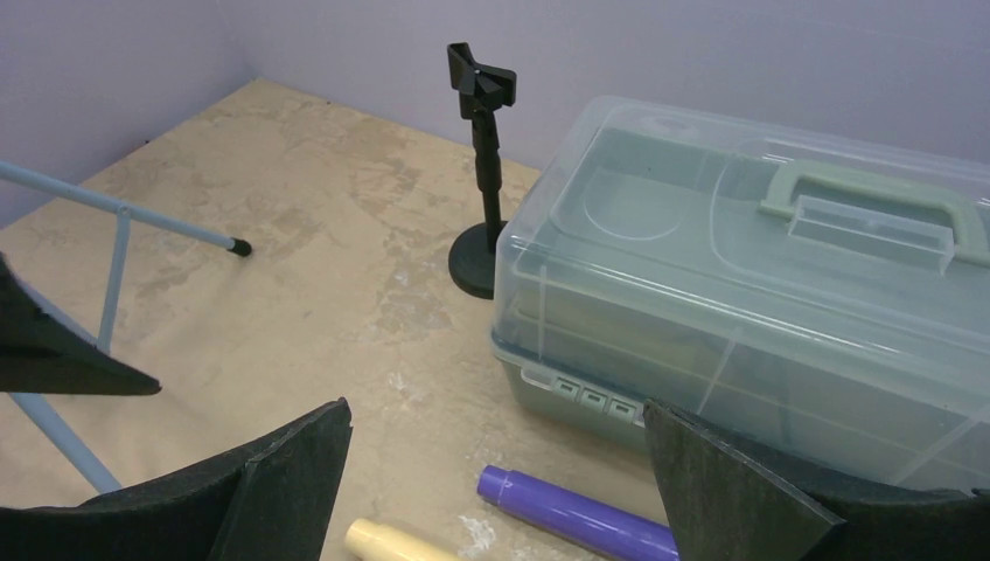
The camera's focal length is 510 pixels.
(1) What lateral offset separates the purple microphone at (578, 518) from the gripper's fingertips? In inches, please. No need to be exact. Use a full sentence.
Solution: Taken left-right from the claw, the purple microphone at (578, 518) is located 2 inches to the right.
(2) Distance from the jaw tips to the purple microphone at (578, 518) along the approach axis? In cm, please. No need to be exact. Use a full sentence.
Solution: The forward distance from the fingertips along the gripper's pointing direction to the purple microphone at (578, 518) is 8 centimetres.
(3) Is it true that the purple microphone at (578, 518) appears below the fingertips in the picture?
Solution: Yes.
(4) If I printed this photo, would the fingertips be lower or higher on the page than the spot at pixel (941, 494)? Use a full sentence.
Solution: In the photo, the fingertips appear higher than the spot at pixel (941, 494).
